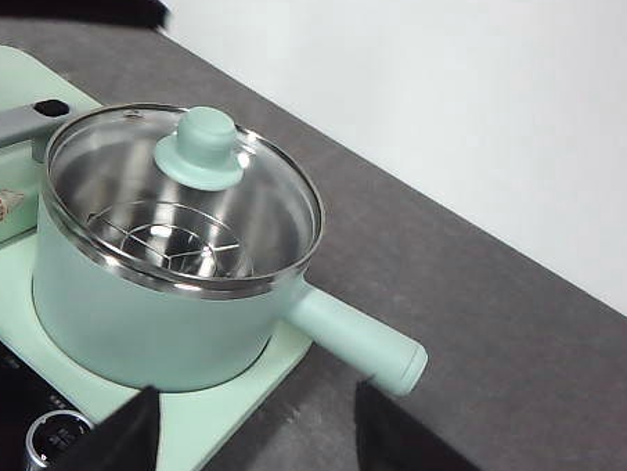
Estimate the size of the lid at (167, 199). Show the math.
Physical span ≈ 15.4 cm
Opposite edges: (43, 190), (323, 212)
Span in pixels = √((323 - 43)² + (212 - 190)²) = 281 px
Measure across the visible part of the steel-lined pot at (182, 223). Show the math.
Physical span ≈ 14.6 cm
Opposite edges: (229, 378), (232, 120)
Span in pixels = √((232 - 229)² + (378 - 120)²) = 258 px
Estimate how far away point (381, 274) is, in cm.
58.7
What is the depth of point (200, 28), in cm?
80.5
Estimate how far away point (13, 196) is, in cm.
38.4
